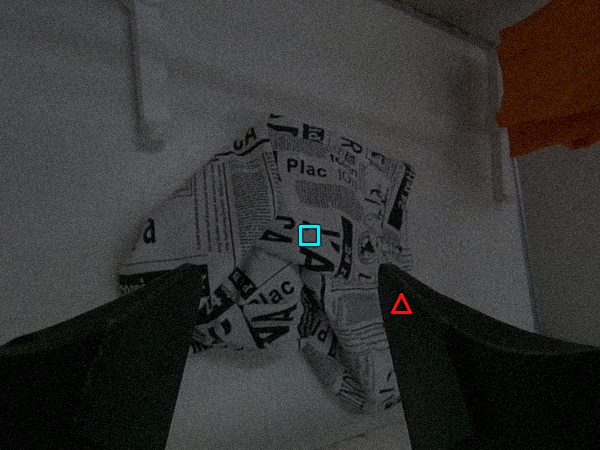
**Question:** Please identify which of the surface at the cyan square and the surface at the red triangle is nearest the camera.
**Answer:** the surface at the red triangle

